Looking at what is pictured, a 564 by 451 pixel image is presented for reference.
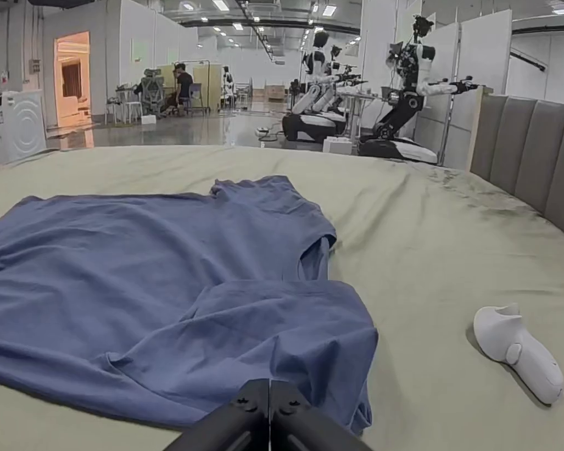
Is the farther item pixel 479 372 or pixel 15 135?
pixel 15 135

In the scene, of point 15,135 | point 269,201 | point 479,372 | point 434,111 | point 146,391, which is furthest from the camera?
point 434,111

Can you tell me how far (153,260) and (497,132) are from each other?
1210 millimetres

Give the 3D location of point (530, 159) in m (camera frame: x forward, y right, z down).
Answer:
(0.793, 0.796, -0.233)

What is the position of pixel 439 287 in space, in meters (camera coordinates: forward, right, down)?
(0.376, 0.208, 0.077)

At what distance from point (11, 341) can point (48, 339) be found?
0.043 m

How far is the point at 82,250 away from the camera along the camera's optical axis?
37.8cm

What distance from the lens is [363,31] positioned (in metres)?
5.431

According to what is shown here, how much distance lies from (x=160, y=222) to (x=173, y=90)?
7.356 metres

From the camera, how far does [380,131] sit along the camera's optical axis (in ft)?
8.756

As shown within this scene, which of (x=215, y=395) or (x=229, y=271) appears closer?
(x=215, y=395)

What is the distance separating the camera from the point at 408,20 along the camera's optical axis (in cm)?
348.6

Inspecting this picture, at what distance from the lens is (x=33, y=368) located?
0.191 m

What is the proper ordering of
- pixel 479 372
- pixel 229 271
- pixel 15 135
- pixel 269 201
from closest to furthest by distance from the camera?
1. pixel 479 372
2. pixel 229 271
3. pixel 269 201
4. pixel 15 135

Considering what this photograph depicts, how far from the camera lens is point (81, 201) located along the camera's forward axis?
1.817ft

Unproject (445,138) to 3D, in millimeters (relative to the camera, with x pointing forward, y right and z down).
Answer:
(3292, 1905, -1047)

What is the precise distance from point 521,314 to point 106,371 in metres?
0.478

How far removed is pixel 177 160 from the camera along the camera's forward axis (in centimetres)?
90.7

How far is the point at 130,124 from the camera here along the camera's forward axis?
577.9cm

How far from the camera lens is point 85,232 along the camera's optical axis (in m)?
0.422

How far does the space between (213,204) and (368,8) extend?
6554 mm

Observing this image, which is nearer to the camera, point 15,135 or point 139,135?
point 15,135

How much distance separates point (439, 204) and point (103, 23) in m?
8.112
